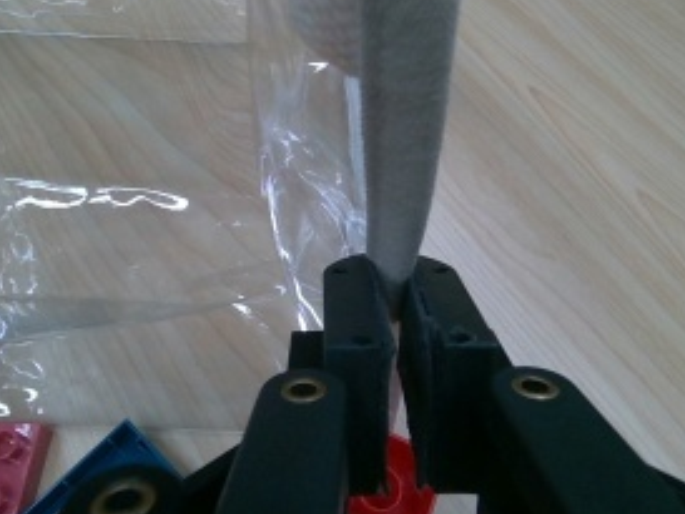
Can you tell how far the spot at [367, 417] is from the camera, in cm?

about 7.6 centimetres

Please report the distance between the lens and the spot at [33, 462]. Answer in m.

about 0.167 metres

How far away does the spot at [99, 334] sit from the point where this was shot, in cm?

about 19.4 centimetres

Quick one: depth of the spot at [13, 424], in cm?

about 17.2 centimetres

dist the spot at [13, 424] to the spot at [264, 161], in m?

about 0.136 metres

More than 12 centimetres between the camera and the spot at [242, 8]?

yes

